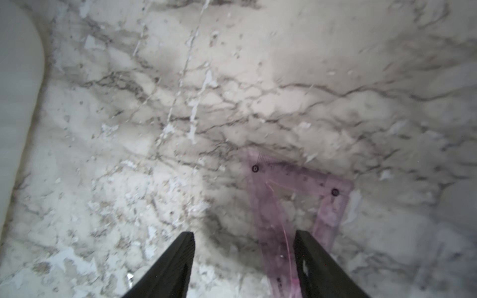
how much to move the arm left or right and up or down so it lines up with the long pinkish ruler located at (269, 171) Right 1.7 cm, up 3.1 cm
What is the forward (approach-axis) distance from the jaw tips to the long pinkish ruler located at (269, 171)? About 2.2 cm
